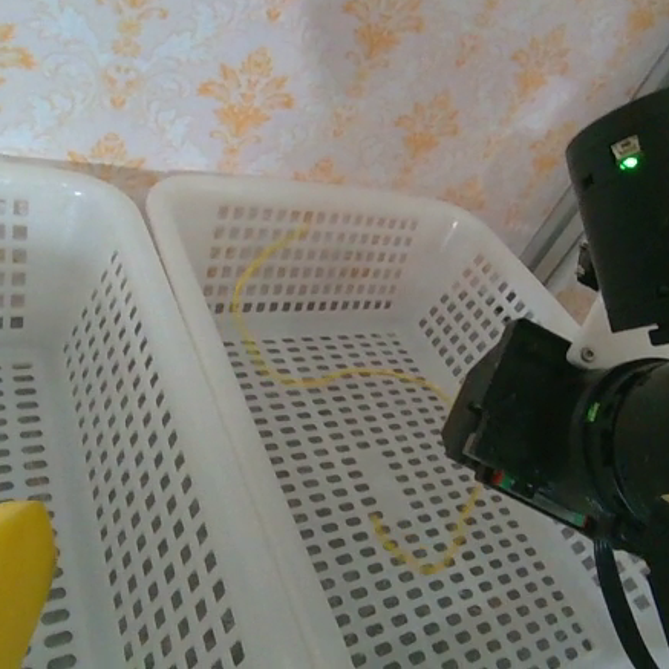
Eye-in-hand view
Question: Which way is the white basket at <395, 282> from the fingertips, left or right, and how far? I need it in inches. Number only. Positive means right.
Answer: +1.5

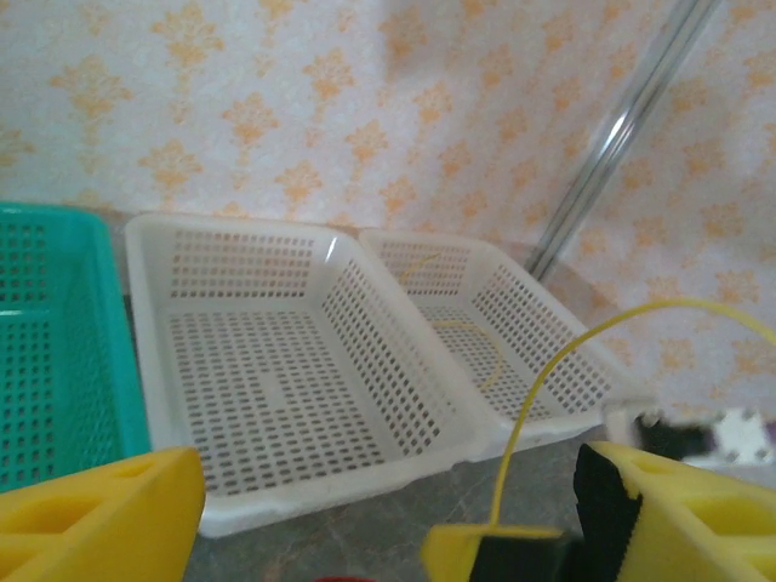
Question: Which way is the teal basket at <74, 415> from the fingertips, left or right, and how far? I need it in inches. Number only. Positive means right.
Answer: -9.9

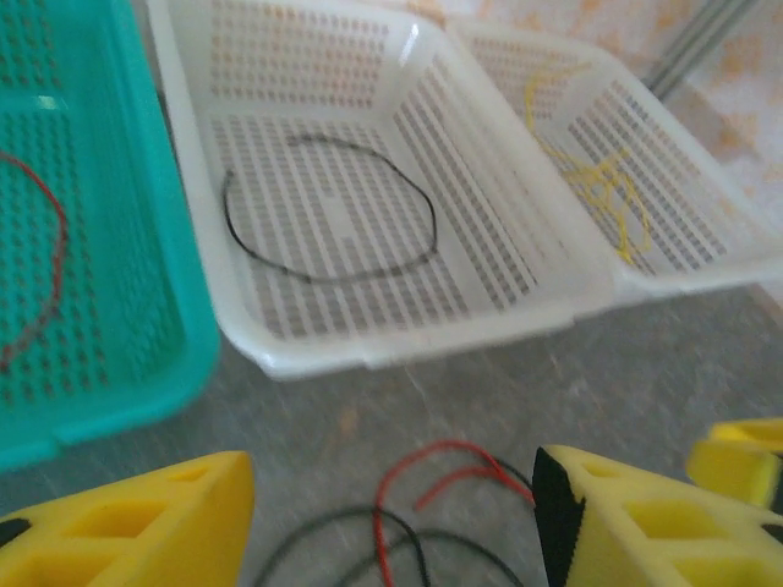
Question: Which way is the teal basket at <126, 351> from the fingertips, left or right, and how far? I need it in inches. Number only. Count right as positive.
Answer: -6.3

